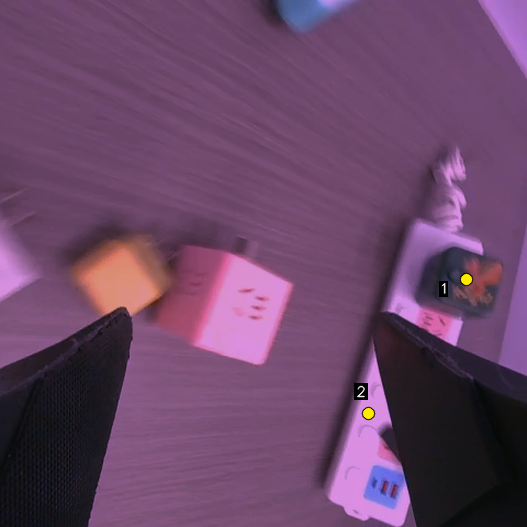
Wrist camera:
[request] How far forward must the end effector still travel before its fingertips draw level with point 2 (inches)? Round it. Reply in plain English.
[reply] Around 3 in to go.
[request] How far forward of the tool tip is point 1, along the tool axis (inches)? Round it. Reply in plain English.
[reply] About 6 in along the axis.
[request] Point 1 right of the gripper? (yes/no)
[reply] yes
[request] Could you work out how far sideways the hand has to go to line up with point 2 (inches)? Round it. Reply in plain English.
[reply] Maybe 4 in right.
